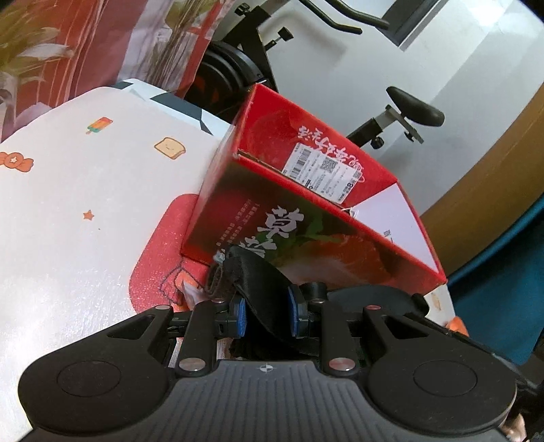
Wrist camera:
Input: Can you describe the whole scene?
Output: A black gripper reaches in from the bottom of the view towards a red box. The box rests on a pale surface with colourful printed shapes. Behind it are black and white equipment parts, with a rounded brown shape at the right.
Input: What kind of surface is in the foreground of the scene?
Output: A white surface with colourful cartoon-like prints
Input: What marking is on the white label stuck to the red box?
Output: The label has a barcode printed in black lines.
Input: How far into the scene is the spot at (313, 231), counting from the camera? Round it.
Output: 21 centimeters
